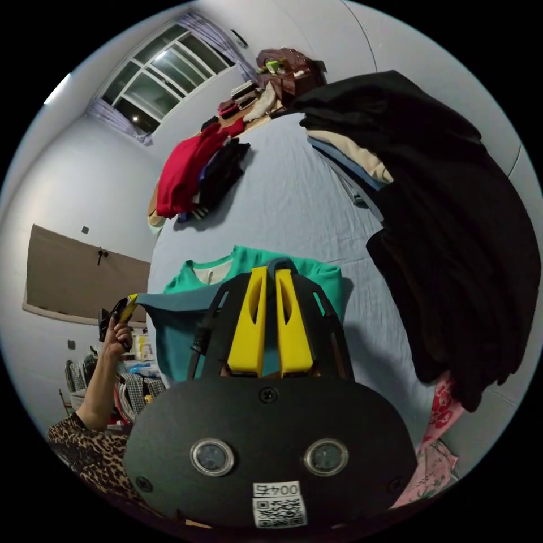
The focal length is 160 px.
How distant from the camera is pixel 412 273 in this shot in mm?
159

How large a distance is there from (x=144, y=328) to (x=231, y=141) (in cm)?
226.7

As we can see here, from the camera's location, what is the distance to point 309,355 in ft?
0.208

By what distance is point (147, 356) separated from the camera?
4.102 ft

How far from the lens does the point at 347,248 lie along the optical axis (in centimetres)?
28.4

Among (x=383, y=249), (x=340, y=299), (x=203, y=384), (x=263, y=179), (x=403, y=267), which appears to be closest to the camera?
(x=203, y=384)

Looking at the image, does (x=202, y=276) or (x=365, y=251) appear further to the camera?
(x=202, y=276)

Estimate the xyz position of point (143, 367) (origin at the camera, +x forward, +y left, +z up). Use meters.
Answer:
(1.001, 1.174, -0.849)

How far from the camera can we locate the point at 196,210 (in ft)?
1.600

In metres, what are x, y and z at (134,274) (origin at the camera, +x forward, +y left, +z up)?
(1.481, 1.674, 0.013)

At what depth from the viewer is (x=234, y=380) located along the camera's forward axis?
0.159 feet

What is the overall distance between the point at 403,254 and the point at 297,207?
0.255 m

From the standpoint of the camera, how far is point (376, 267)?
25.1cm

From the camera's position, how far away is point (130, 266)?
1.423 metres

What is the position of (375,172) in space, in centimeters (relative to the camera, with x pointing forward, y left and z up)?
(16.2, -14.4, 14.1)

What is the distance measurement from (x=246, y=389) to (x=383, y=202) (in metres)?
0.212

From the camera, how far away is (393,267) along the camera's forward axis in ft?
0.632

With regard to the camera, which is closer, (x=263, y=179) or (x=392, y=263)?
(x=392, y=263)

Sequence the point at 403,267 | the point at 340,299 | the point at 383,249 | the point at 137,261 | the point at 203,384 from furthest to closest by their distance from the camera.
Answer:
1. the point at 137,261
2. the point at 340,299
3. the point at 383,249
4. the point at 403,267
5. the point at 203,384

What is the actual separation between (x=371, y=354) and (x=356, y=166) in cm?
33.2

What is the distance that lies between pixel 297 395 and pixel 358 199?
0.341 metres

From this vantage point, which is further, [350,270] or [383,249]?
[350,270]

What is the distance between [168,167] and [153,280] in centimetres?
51.1
